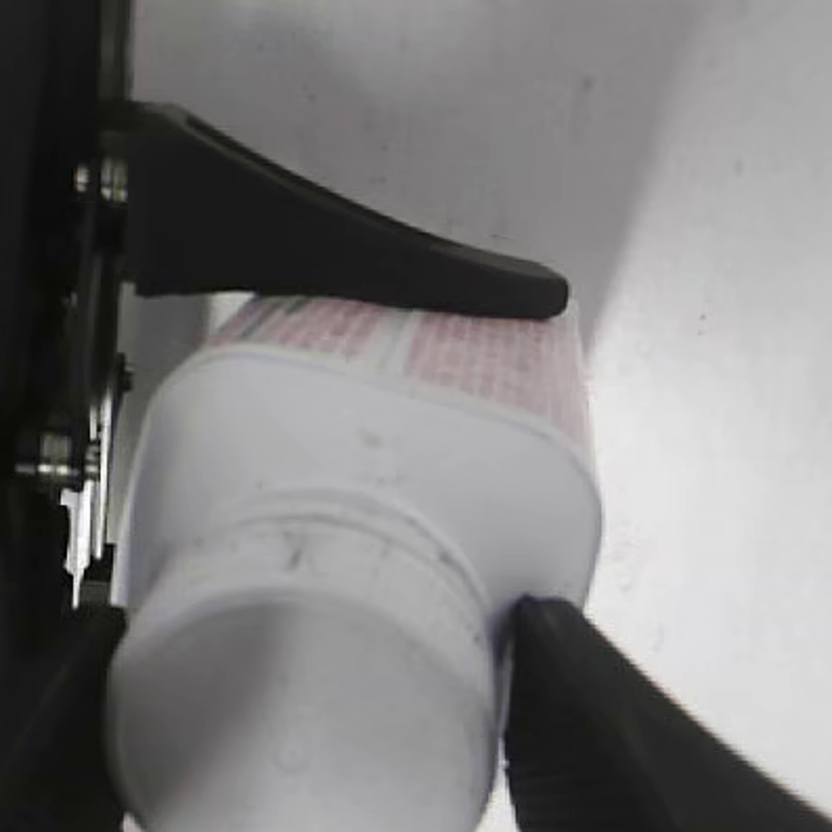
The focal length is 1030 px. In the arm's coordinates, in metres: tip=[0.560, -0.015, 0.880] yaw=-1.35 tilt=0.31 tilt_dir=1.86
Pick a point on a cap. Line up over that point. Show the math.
Cap: at (298, 734)
Spot straight below the gripper: (324, 680)
Gap right in the image ~ 0.004 m
Gap up in the image ~ 0.011 m (as if seen from straight overhead; perspective puts the point's pixel below the landing spot)
Image right, in the arm's axes = (cos(yaw), sin(yaw)) = (cos(-1.35), sin(-1.35)) = (0.219, -0.976)
Image up, in the arm's axes = (-sin(yaw), cos(yaw)) = (0.976, 0.219)
Move = gap right * image right + gap up * image up = 0.004 * (0.219, -0.976) + 0.011 * (0.976, 0.219) = (0.012, -0.001) m
New position = tip + move = (0.560, -0.015) + (0.012, -0.001) = (0.572, -0.016) m
Length of the move = sqrt(0.012**2 + (-0.001)**2) = 0.012 m
Lined up before the move (within 0.02 m)? 0.012 < 0.02, so yes
